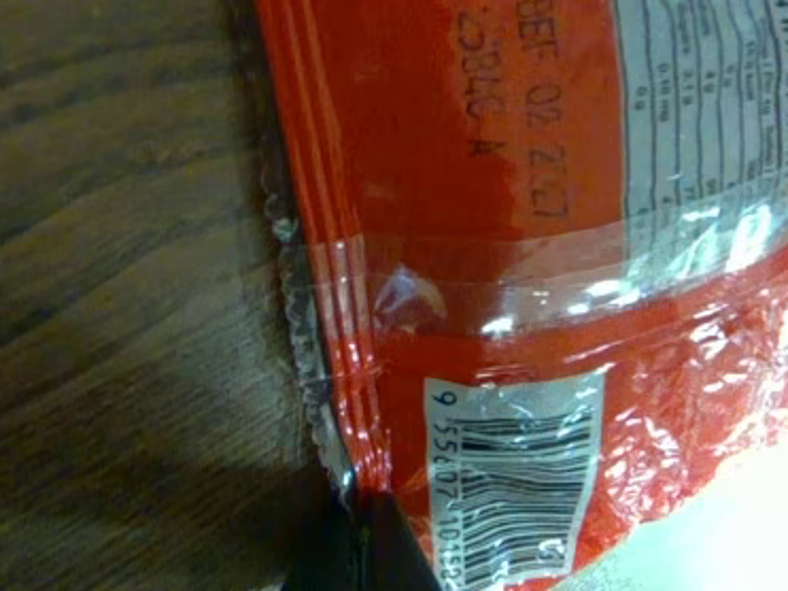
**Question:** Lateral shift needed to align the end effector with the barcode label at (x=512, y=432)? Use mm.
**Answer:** 20 mm to the right.

